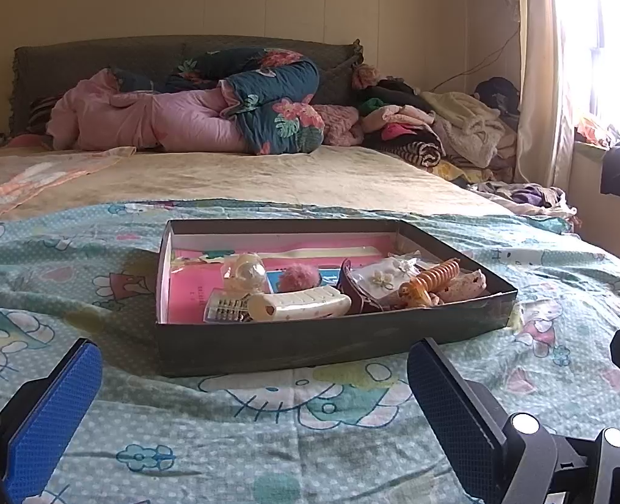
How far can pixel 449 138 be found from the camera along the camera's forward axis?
1.79 m

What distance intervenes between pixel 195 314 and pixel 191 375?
78 mm

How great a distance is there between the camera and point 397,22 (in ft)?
7.39

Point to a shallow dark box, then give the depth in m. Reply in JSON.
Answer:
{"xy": [302, 348], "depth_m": 0.240}

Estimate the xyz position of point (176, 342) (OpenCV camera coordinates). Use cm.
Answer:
(-7.9, 5.5, 21.2)

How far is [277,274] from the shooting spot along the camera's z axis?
37.5cm

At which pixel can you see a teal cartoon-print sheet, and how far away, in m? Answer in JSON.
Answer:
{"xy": [191, 462], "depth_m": 0.162}

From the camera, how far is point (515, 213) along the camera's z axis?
4.605 feet

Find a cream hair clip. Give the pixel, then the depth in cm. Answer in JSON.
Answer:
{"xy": [302, 305], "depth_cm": 24.9}

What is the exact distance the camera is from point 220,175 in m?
0.86

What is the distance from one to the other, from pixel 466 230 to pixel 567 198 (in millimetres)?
1616

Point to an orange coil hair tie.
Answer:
(431,279)

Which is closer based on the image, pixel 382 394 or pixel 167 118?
pixel 382 394

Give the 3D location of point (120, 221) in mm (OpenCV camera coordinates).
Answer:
(-267, -42, 484)

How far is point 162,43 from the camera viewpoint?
6.010 ft

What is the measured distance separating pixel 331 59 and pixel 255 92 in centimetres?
101.6

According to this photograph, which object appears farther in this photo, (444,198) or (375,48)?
(375,48)

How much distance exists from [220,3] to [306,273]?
2.32 meters

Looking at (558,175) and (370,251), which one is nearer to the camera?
(370,251)

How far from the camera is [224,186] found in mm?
729

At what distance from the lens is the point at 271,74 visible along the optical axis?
1.39 metres
